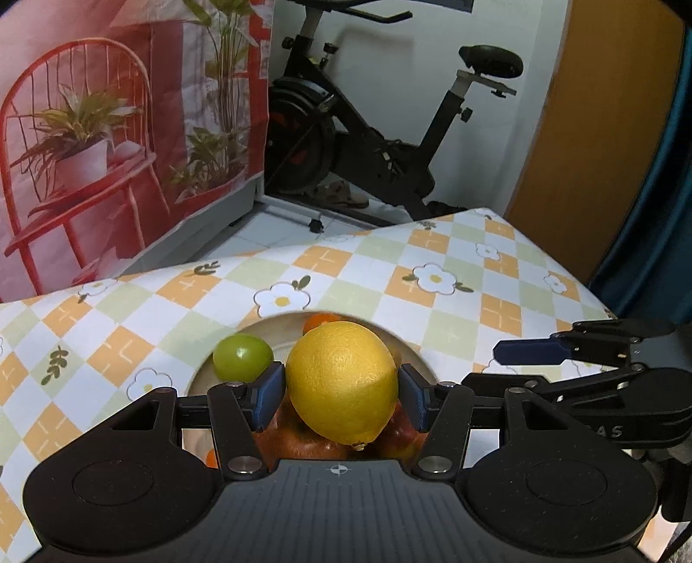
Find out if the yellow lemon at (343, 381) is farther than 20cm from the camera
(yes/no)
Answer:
no
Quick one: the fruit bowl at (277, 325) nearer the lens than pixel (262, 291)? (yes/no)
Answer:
yes
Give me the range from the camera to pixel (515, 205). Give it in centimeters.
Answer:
73.1
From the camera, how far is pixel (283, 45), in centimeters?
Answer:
93.3
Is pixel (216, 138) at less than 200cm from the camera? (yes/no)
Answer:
yes
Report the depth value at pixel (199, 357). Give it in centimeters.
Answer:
26.6
